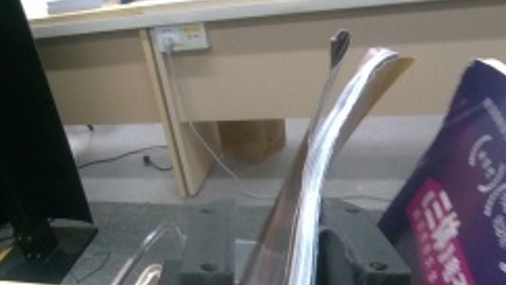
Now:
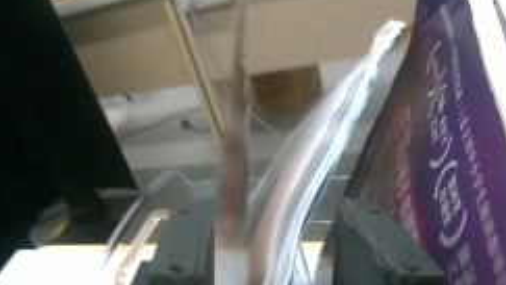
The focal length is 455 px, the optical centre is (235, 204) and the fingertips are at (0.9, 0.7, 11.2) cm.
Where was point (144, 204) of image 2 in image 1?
[141, 257]
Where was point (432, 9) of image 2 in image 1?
[473, 101]
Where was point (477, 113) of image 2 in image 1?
out of view
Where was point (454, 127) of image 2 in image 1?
out of view
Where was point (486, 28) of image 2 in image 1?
out of view
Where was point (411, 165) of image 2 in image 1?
[465, 260]
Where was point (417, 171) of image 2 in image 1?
[478, 271]
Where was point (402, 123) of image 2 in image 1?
[438, 210]
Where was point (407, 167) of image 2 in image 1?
[458, 261]
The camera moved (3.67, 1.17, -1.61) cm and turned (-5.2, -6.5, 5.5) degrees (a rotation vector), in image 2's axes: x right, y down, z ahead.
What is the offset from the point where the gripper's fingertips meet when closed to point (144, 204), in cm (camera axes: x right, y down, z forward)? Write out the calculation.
In image 1: (141, 257)
Lens distortion: small
Without the rotation = (141, 257) rotated by (5.2, 6.5, -5.5) degrees = (198, 221)
Disparity in x = 198 - 144 = 54 px
Pixels from centre = 198 - 235 = -37 px
Depth = (focal length * move right - pixels from centre * move ahead) / disparity = (455 * 3.67 - (-37) * (-1.61)) / 54 = (1669.85 - 59.57) / 54 = 1610.28 / 54 = 29.8 cm
Right of the camera = (x - centre x) * depth / focal length = (144 - 235) * 29.8 / 455 = -6.0 cm
Down from the camera = (y - centre y) * depth / focal length = (204 - 204) * 29.8 / 455 = 0.0 cm
From the fingertips = (right, down, depth) - fingertips = (-6.0, 0.0, 29.8) - (0.9, 0.7, 11.2) = (-6.9, -0.7, 18.6) cm
Between the fingers? no
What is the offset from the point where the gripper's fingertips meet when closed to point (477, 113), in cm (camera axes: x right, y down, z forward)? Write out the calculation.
In image 1: out of view, so can't triangulate
Depth ~ 12.7 cm
Right of the camera = (x - centre x) * depth / focal length = (477 - 235) * 12.7 / 455 = 6.8 cm
Down from the camera = (y - centre y) * depth / focal length = (113 - 204) * 12.7 / 455 = -2.5 cm
From the fingertips = (right, down, depth) - fingertips = (6.8, -2.5, 12.7) - (0.9, 0.7, 11.2) = (5.9, -3.2, 1.5) cm
Between the fingers? no
